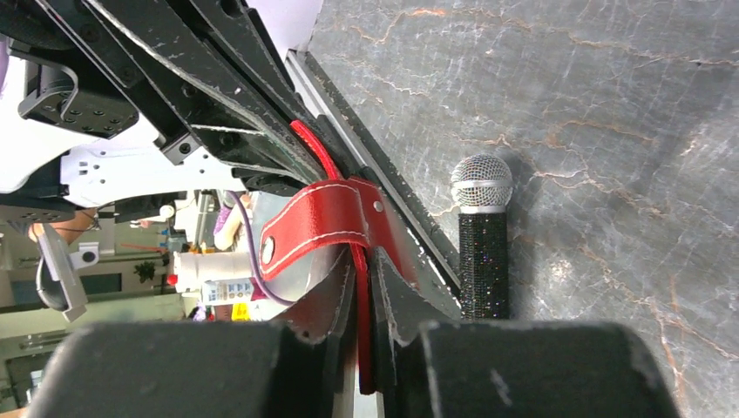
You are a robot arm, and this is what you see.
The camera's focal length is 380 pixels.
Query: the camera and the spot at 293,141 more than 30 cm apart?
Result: no
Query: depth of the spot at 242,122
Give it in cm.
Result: approx. 16.6 cm
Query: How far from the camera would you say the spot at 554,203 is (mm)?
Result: approx. 288 mm
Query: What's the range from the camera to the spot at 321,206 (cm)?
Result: approx. 12.4 cm
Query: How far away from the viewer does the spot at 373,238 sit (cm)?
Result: approx. 13.3 cm
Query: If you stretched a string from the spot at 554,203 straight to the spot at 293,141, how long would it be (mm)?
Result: approx. 223 mm
